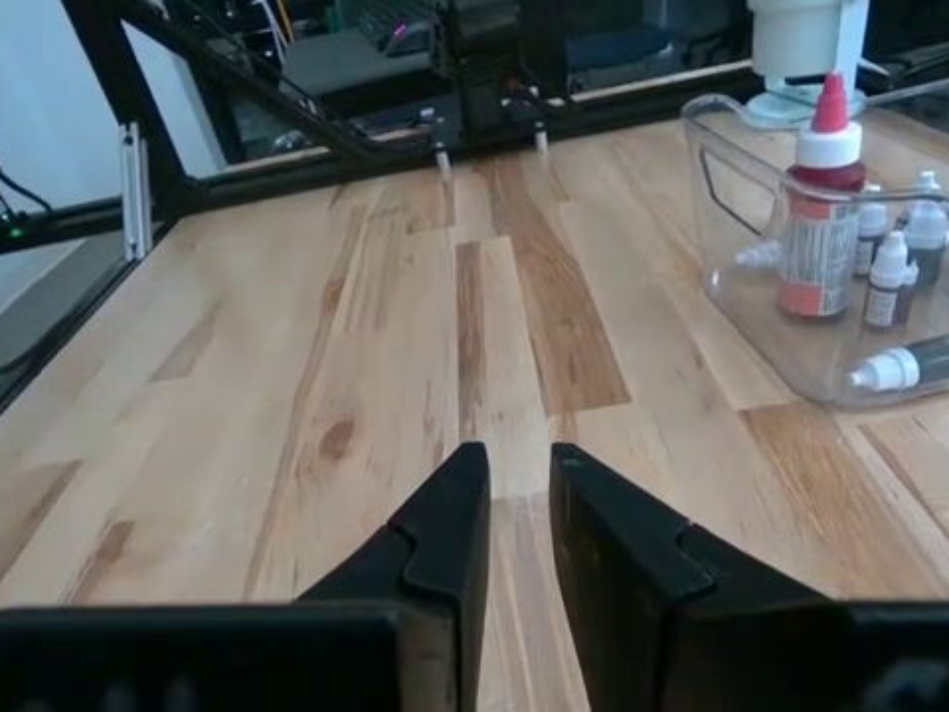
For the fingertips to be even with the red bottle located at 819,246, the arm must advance 20.1 centimeters.
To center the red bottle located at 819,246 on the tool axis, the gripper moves 15.8 centimeters to the right and 0.0 centimeters up.
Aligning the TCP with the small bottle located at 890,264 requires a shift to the right.
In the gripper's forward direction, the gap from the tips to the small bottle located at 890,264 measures 20.7 centimeters.
